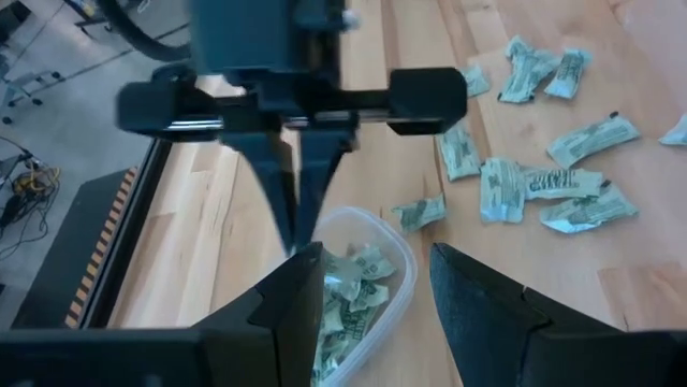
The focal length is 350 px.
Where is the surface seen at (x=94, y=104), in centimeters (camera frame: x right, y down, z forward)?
(-201.6, -73.9, 276.1)

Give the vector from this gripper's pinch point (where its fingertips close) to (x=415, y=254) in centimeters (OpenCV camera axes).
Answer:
(4.5, 2.6, 16.5)

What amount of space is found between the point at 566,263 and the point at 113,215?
2214 mm

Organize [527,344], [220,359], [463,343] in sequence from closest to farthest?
1. [220,359]
2. [527,344]
3. [463,343]

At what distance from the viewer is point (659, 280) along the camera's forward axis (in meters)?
0.21

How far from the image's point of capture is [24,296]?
1875 mm

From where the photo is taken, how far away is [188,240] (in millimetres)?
380

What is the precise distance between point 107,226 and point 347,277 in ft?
6.83

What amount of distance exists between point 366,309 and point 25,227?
2894 millimetres

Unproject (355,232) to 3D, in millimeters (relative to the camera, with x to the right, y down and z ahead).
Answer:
(8, 31, 305)

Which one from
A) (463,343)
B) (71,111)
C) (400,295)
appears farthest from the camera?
(71,111)

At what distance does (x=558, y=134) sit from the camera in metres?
0.28

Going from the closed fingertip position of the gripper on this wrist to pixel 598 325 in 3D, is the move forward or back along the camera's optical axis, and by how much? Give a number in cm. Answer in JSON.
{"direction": "back", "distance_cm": 5.0}

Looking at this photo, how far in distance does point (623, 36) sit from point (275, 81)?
31.6 centimetres

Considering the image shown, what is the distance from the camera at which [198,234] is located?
0.38 meters

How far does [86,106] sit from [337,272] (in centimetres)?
338.7

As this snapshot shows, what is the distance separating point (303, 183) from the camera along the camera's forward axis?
191 millimetres

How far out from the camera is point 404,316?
0.25m

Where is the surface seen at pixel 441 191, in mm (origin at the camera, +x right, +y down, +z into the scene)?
(80, -4, 293)

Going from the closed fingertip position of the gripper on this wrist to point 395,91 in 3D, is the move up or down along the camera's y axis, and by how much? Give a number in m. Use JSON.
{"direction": "up", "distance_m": 0.070}

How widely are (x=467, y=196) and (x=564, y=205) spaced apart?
6.8 cm

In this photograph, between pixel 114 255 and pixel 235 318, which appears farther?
pixel 114 255

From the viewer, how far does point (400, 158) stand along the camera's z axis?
326mm

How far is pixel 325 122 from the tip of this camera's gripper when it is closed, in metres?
0.10

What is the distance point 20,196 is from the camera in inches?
95.66

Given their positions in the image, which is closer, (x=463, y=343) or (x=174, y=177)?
(x=463, y=343)

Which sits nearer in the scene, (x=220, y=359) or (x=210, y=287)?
(x=220, y=359)
